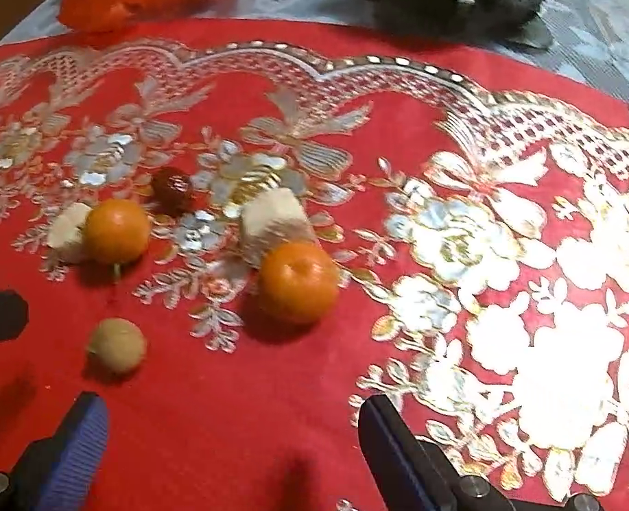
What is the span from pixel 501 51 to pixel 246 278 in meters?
0.26

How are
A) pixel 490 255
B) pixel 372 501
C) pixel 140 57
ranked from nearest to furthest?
1. pixel 372 501
2. pixel 490 255
3. pixel 140 57

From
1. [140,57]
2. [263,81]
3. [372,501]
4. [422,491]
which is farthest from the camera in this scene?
[140,57]

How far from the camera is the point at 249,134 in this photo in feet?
0.78

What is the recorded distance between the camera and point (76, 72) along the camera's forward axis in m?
0.31

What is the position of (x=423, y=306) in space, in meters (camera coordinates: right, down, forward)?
(0.048, 0.021, 0.177)

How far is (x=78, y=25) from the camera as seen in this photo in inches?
13.27

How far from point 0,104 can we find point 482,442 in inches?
18.29

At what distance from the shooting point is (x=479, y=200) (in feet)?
0.66

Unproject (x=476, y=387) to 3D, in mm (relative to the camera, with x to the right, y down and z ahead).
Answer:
(68, 51, 158)

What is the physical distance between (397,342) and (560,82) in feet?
0.76

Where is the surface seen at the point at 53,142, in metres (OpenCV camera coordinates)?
(-0.189, -0.089, 0.261)

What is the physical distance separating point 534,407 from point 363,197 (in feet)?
0.41

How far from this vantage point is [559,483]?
134 millimetres

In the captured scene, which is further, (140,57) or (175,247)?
(140,57)

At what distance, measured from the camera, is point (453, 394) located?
157mm

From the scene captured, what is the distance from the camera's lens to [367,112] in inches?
9.40

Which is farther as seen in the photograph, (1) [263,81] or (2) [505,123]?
(1) [263,81]

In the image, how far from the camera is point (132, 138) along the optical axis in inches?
9.77

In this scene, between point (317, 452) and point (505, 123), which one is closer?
point (317, 452)

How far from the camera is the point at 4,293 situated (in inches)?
4.77

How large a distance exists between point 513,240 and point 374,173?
78 millimetres

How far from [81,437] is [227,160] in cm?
17.5
